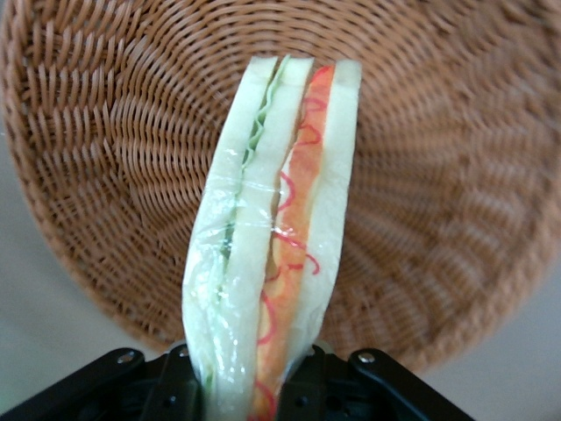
The spot at x=93, y=176 vs the sandwich located at x=273, y=237, which is nearer the lens? The sandwich located at x=273, y=237.
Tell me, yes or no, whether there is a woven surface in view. Yes, there is.
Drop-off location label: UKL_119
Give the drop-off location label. UKL_119
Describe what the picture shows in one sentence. A black gripper holds a sandwich in clear plastic wrap above a round brown wicker basket.
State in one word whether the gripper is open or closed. Closed
